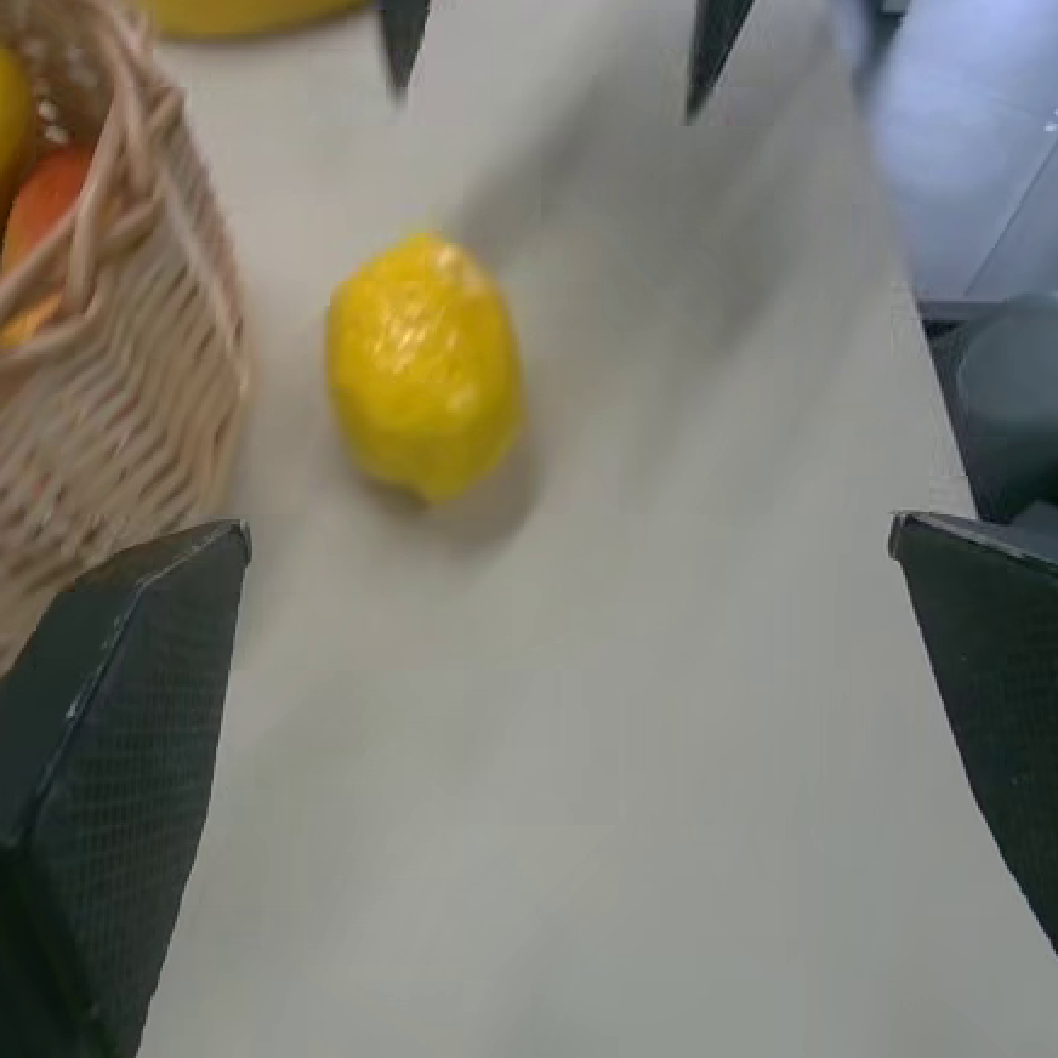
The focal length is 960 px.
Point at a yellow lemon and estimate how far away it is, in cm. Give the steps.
Location: (423, 365)
Edge pixels: (391, 250), (458, 493)
Apparent span = sqrt((458 - 391)**2 + (493 - 250)**2) = 252 px
Actual span ~ 6.8 cm
Depth = focal length * actual span / apparent span = 960 * 6.8 / 252 = 25.9 cm
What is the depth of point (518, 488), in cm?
27.0
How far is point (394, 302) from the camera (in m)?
0.245
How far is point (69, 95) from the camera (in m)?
0.258
